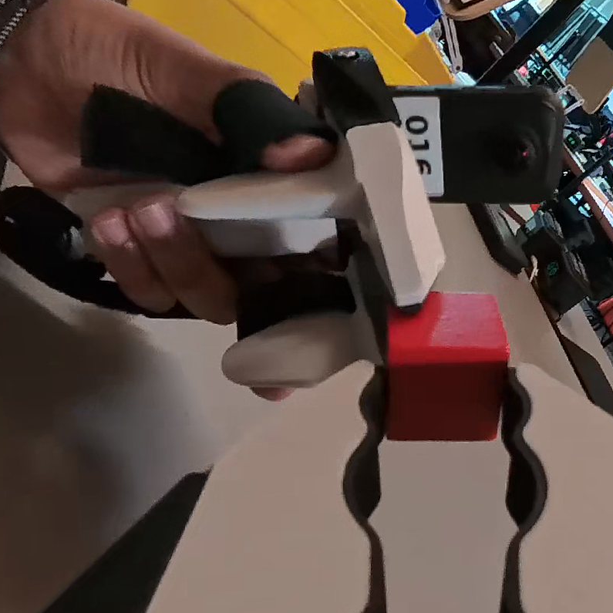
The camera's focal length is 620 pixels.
Input: From where this photo was taken, how far away is the spot at pixel x=188, y=432? A rough figure will do.
Output: 0.27 m
Input: Give me the range from the camera to the spot at pixel x=349, y=530. A rough figure will do.
Output: 0.08 m
Input: camera to the spot at pixel x=611, y=469 distance pls
A rough figure will do.
Output: 0.09 m
Input: How far away from the viewer does the spot at pixel x=314, y=469 sit? A rough figure will do.
Output: 0.10 m
Input: Distance from camera to the spot at pixel x=430, y=466 minus distance to the spot at pixel x=113, y=591: what is it? A rough figure will do.
Output: 0.28 m
